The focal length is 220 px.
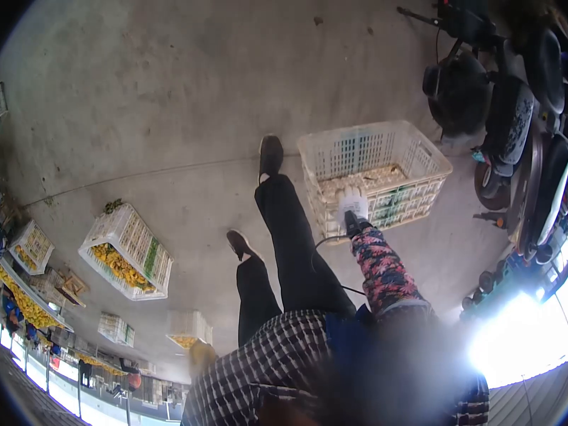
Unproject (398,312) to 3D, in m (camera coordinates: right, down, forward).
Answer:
(0.153, 0.136, 0.245)

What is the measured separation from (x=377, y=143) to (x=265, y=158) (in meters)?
0.52

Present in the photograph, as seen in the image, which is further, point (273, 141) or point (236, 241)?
point (236, 241)

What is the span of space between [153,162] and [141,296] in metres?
0.87

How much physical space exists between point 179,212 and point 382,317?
3.433ft

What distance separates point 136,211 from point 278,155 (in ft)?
2.66

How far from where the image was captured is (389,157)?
3.194 ft

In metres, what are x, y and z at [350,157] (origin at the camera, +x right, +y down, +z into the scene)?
(0.300, -0.251, 0.942)

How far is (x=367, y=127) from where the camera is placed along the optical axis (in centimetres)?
83.2

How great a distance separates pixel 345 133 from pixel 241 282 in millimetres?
768

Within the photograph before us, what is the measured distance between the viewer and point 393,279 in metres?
0.34

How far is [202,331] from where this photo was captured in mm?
1722

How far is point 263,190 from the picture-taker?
0.83 m

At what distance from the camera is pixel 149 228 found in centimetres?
108.9

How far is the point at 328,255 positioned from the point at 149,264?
1156 millimetres

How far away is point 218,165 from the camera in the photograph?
914 millimetres

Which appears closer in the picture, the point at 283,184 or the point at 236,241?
the point at 283,184

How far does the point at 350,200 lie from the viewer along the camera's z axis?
22.55 inches

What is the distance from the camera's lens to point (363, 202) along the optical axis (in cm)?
57.4

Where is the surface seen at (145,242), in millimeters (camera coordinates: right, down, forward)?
(-760, 161, 1021)
